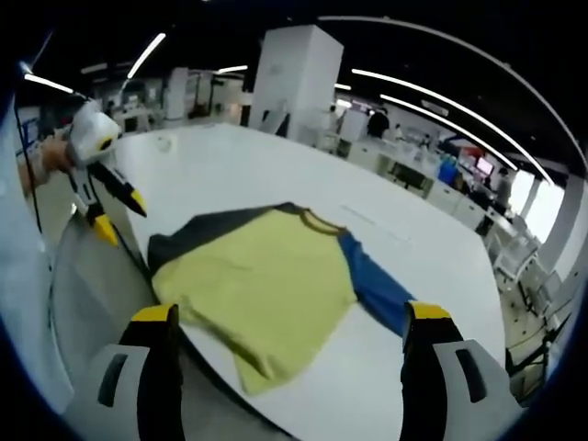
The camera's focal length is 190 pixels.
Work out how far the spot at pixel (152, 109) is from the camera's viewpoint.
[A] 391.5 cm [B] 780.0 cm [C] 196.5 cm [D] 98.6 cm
[A]
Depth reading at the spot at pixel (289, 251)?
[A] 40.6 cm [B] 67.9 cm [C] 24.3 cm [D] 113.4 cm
[A]
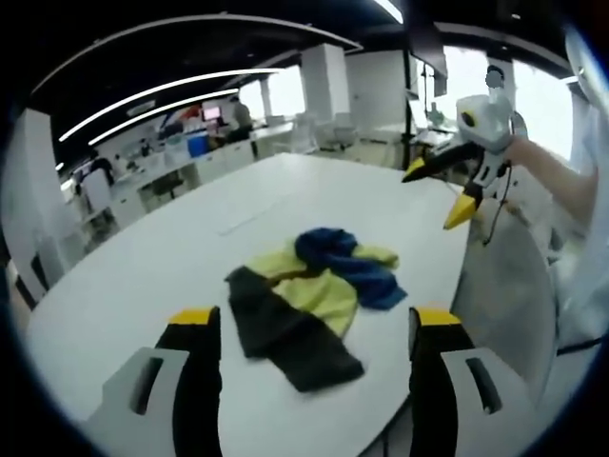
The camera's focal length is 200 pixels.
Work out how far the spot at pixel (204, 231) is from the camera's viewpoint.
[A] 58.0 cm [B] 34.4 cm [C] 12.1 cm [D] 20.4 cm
[A]
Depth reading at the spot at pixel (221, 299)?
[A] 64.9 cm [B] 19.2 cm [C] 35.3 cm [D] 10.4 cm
[C]
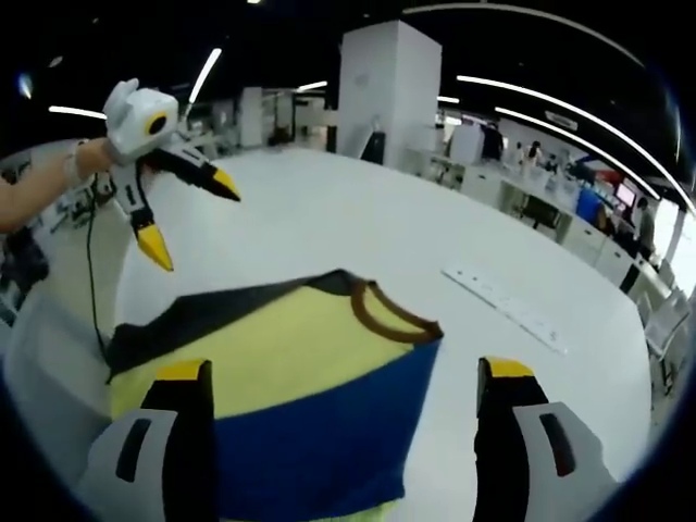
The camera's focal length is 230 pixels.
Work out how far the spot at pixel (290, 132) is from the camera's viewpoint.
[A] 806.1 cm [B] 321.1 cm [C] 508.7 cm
[C]
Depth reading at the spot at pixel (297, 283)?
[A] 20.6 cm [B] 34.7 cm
[B]
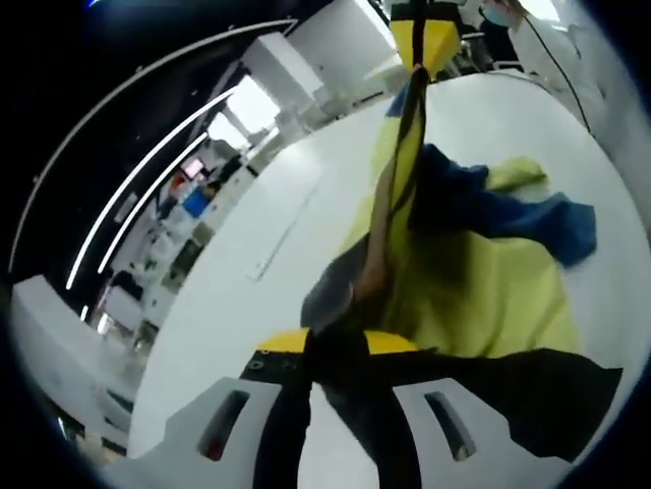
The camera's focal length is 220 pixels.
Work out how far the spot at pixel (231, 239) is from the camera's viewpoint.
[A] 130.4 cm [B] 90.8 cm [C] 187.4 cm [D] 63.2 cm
[D]
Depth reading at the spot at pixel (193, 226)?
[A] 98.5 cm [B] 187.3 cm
[B]
